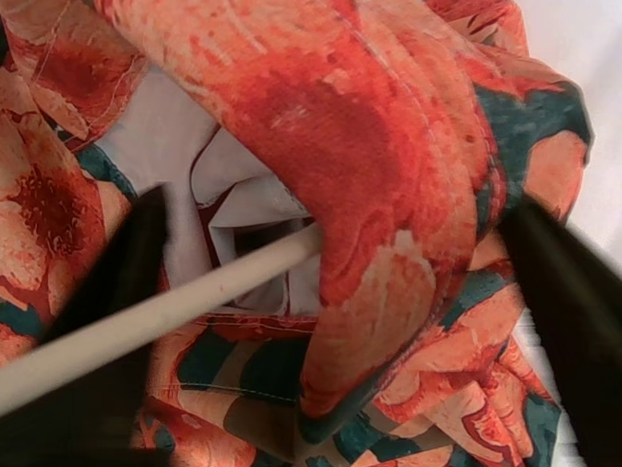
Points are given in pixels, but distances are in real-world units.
How far is pixel (465, 3) away from pixel (52, 182)? A rough figure will do. The direct distance between pixel (465, 3) and pixel (52, 182) works out to 19 cm.
Say which is nearer to the lens: pixel (615, 109) or pixel (465, 3). Of pixel (615, 109) and pixel (465, 3), the lower depth value goes to pixel (465, 3).
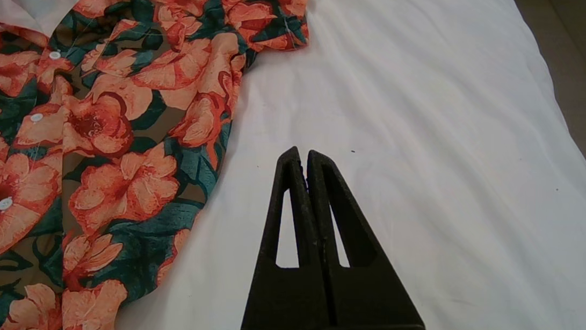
How far is pixel (346, 137) away from pixel (414, 265)? A rough figure will do. The direct distance between pixel (346, 137) and pixel (414, 265) works out to 14 cm.
Say which is nearer to the lens: pixel (4, 123) or pixel (414, 265). Of pixel (4, 123) and pixel (414, 265), the lower depth value goes to pixel (414, 265).
